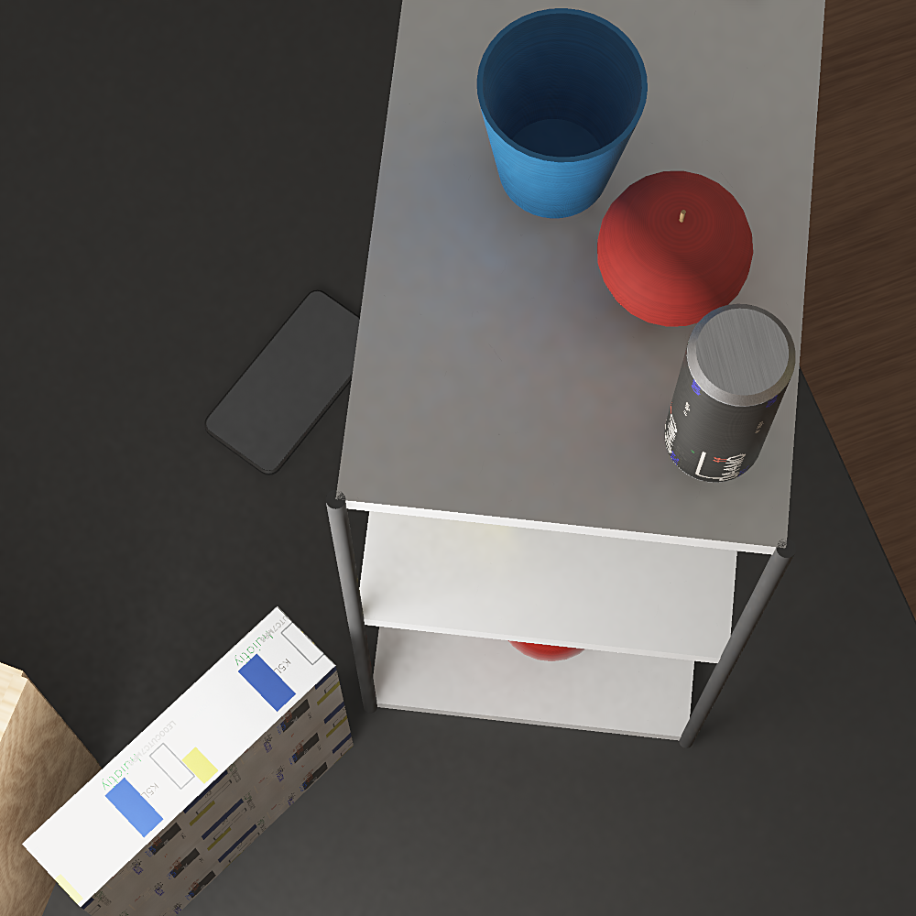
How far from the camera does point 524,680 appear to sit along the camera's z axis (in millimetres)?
1745

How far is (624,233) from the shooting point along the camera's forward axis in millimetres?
1205

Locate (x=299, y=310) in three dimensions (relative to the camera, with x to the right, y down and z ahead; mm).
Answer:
(-128, -119, 1843)

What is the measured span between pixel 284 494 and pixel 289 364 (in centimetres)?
10.6

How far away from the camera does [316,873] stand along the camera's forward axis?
5.625ft

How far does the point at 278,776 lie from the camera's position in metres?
1.608

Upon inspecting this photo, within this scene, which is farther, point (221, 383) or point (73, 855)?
point (221, 383)

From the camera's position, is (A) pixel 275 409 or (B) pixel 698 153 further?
(A) pixel 275 409

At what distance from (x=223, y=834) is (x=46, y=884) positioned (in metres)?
0.162

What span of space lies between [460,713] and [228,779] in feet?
0.965

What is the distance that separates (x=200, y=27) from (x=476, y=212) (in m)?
0.723

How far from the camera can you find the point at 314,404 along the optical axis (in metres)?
1.819

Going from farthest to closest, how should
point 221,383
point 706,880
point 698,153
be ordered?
point 221,383 → point 706,880 → point 698,153

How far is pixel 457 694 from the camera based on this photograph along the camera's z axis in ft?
5.712

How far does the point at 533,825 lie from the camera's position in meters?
1.726

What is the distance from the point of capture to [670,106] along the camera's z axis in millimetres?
1301

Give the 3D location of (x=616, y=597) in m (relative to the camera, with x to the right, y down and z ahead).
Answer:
(0.103, 0.091, 1.489)
